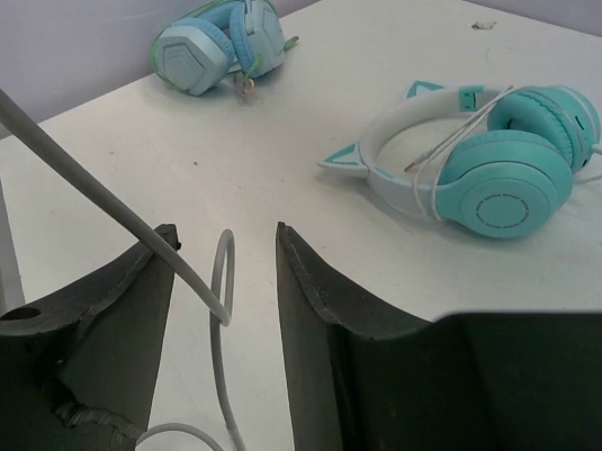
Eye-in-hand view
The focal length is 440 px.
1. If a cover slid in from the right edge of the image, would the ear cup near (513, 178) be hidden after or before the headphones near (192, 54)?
before
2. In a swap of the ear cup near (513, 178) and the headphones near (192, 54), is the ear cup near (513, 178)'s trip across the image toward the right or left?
left
